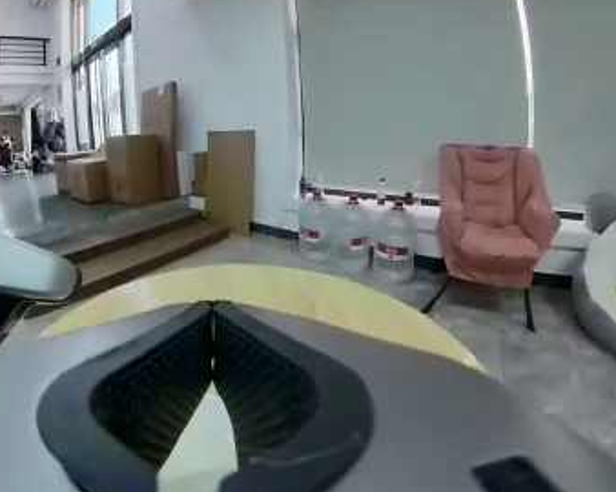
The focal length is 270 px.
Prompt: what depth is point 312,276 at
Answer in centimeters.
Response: ~54.5 cm

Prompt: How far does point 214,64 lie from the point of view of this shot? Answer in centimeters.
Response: ~214.8 cm

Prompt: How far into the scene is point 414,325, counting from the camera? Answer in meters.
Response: ~0.433 m

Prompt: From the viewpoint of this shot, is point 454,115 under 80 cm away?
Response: no

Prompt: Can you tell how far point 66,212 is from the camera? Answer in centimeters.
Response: ~194.1 cm

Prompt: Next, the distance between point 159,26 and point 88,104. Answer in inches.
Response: ~119.3 in

